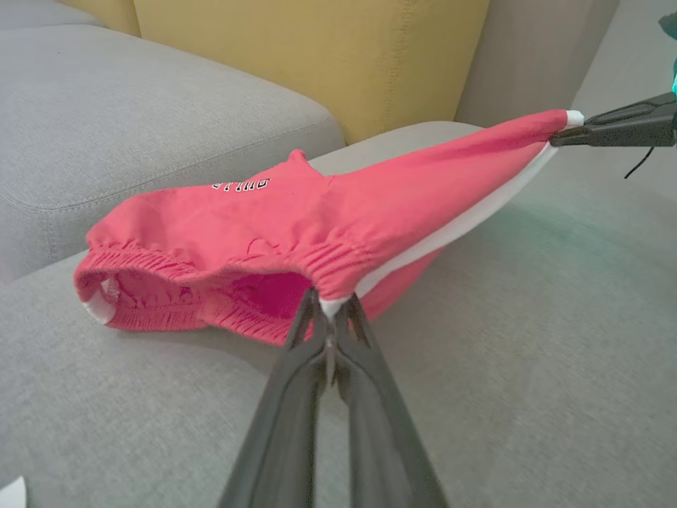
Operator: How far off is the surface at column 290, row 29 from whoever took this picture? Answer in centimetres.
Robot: 73.6
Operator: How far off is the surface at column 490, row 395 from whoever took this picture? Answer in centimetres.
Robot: 19.3
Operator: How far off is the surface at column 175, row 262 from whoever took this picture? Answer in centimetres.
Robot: 16.7
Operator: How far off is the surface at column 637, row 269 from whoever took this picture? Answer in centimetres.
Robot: 31.0
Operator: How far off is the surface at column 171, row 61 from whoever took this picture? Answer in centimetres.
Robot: 74.9
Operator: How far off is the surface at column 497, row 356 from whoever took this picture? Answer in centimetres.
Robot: 21.3
